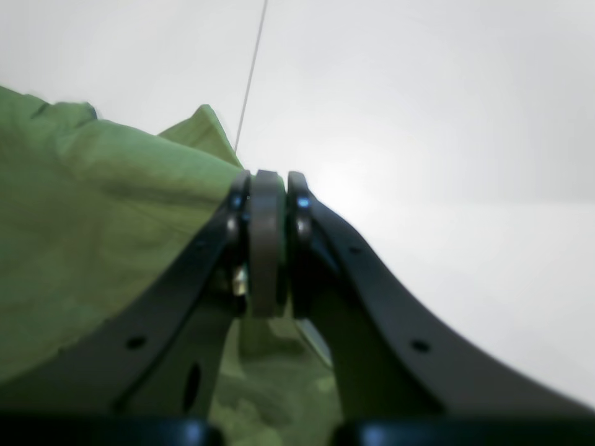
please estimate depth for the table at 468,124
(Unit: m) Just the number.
0.209
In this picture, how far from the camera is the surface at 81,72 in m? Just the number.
0.240
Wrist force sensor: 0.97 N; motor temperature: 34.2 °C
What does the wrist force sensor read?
0.97 N
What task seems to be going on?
The gripper seems to be handling a piece of green fabric, perhaps to fold or spread it.
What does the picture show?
A dark gripper reaches over a crumpled green cloth lying on a plain white surface with a thin dark line across it.
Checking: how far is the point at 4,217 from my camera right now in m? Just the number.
0.223
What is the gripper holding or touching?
A green cloth.
